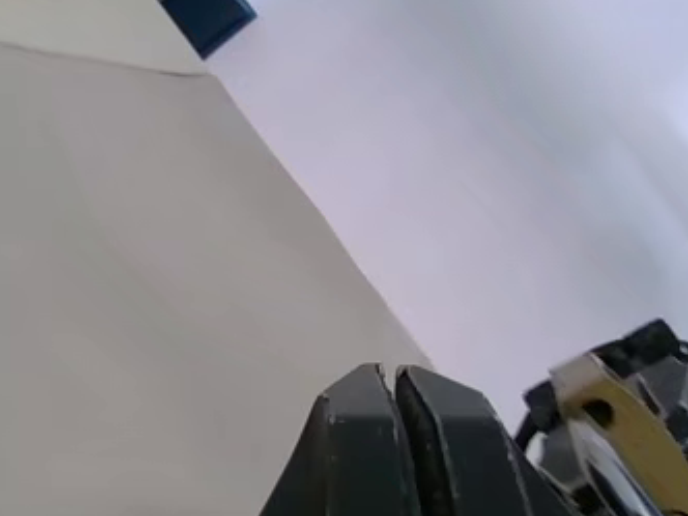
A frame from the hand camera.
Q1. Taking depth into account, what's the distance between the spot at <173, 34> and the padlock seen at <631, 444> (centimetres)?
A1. Around 56.2 centimetres

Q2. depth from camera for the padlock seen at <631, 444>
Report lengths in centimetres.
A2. Around 14.1 centimetres

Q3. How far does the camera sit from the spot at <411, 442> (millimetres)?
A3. Around 77 millimetres

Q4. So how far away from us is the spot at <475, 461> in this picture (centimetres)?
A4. Around 7.2 centimetres

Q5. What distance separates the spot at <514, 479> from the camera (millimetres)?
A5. Around 71 millimetres

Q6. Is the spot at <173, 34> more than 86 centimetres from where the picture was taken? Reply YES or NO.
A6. NO

